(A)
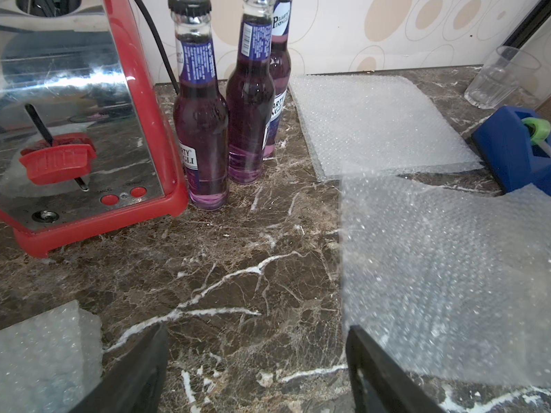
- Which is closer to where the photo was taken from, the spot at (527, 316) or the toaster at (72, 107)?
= toaster at (72, 107)
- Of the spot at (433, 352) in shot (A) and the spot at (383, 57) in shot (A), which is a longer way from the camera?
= spot at (383, 57) in shot (A)
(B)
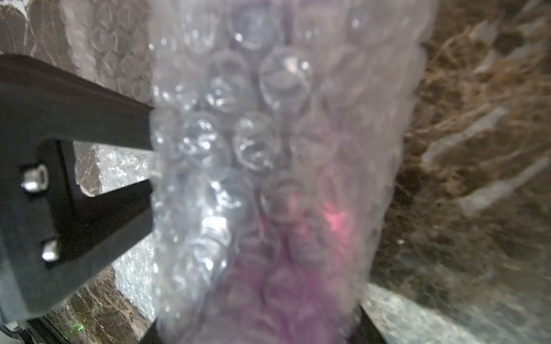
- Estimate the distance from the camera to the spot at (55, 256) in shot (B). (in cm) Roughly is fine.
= 8
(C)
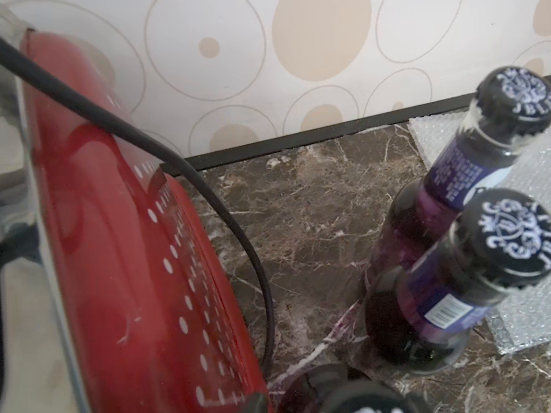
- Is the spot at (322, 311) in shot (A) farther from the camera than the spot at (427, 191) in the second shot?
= yes
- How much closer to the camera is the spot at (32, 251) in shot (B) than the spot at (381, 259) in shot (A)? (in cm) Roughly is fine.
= 24
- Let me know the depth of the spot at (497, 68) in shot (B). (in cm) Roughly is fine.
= 7
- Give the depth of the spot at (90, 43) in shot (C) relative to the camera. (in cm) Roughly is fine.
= 30
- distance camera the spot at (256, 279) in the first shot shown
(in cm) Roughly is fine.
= 27
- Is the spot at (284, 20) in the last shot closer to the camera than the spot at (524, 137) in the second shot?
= no
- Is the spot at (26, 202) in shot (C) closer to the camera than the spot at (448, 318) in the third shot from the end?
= yes
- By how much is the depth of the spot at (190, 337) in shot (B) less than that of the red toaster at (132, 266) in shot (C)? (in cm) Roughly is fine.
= 4
